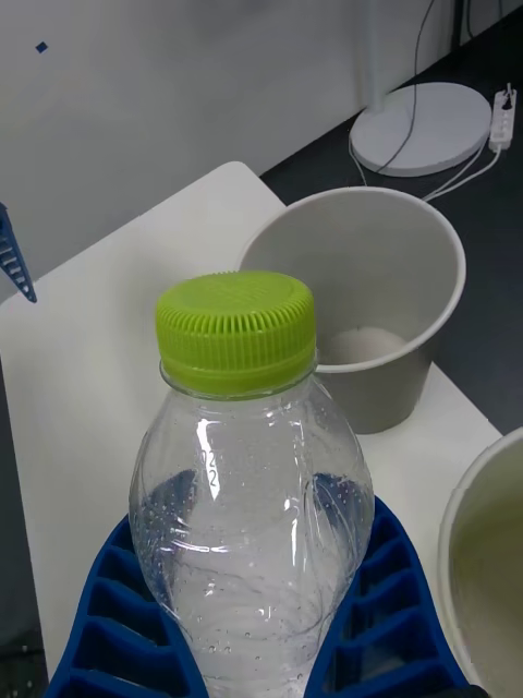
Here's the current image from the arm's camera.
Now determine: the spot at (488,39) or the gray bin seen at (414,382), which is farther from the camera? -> The spot at (488,39)
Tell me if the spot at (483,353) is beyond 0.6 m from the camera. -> Yes
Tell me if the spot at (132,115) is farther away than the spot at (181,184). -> No
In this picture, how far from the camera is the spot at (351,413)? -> 0.45 m
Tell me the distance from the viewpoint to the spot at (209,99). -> 1.60 m
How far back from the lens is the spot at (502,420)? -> 1.18 m
